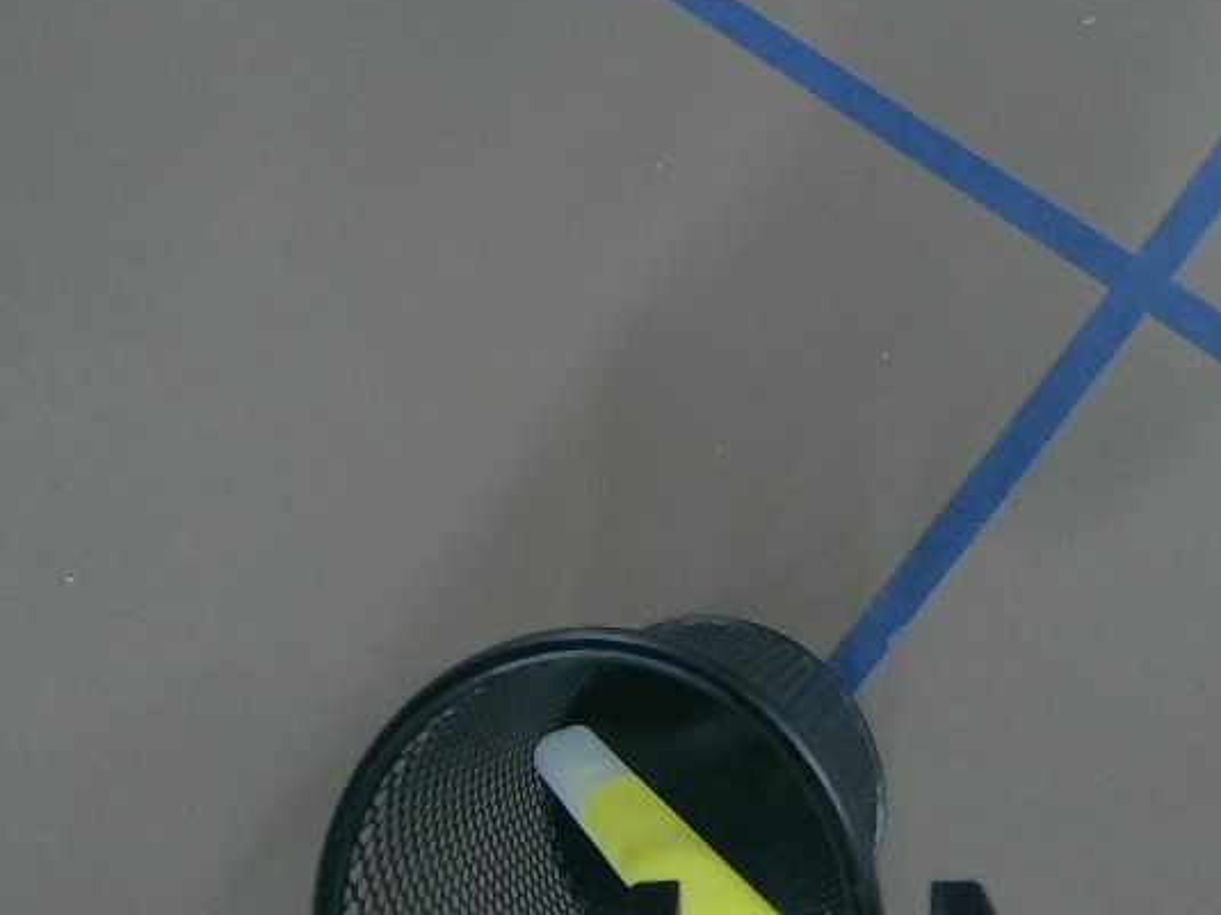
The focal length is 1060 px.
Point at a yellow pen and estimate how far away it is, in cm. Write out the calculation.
Position in the image: (656, 827)
Edges: (616, 873), (675, 813)
Apparent span = sqrt((675 - 616)**2 + (873 - 813)**2) = 84 px
Actual span ~ 1.6 cm
Depth = focal length * actual span / apparent span = 1060 * 1.6 / 84 = 20.2 cm
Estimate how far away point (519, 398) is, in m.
0.279
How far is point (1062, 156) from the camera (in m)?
0.263
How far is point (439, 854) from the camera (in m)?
0.215
